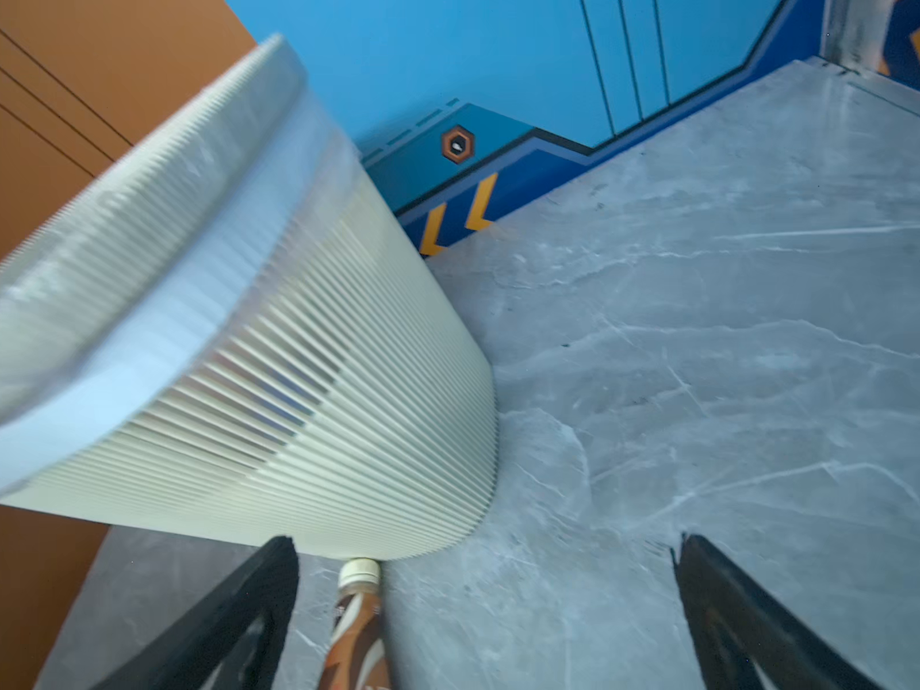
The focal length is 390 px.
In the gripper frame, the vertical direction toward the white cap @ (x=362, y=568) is down.
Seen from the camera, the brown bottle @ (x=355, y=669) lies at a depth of 26.6 centimeters.
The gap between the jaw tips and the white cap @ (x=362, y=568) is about 28.6 centimeters.
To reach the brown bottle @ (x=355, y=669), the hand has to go left.
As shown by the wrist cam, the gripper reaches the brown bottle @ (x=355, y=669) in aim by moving down.
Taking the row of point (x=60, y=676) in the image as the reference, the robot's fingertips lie above it.
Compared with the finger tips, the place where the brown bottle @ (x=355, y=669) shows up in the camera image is lower.
